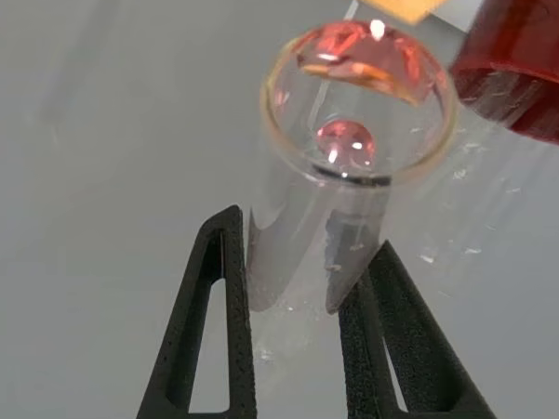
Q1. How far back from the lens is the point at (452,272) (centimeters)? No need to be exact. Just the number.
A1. 47

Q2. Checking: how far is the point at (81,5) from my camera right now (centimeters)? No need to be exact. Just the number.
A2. 40

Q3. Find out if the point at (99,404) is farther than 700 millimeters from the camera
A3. no

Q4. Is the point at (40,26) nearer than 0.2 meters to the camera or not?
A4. no

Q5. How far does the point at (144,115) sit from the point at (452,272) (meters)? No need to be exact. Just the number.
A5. 0.26

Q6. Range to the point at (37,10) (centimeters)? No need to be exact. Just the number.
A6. 40

